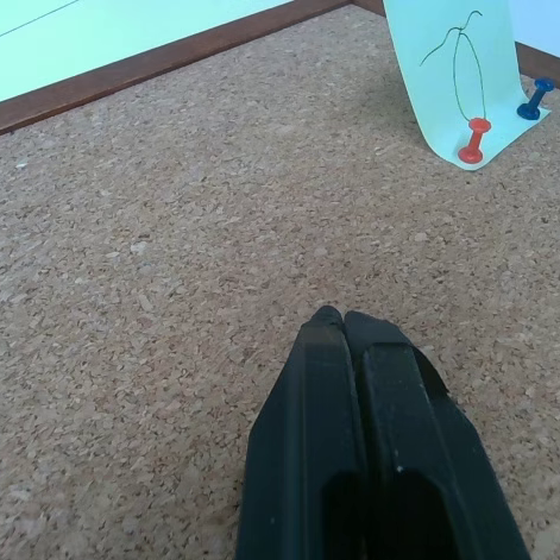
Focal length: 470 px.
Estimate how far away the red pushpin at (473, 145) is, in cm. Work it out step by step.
Actual size ≈ 1.4 cm
Opposite edges: (468, 162), (483, 118)
Size in pixels = sqrt((483 - 468)^2 + (162 - 118)^2) = 46 px
Depth = focal length * actual size / size in pixels = 470 * 1.4 / 46 = 14.3 cm
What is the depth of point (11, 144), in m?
0.154
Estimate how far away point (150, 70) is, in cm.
18.2
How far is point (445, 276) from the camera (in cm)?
11.7
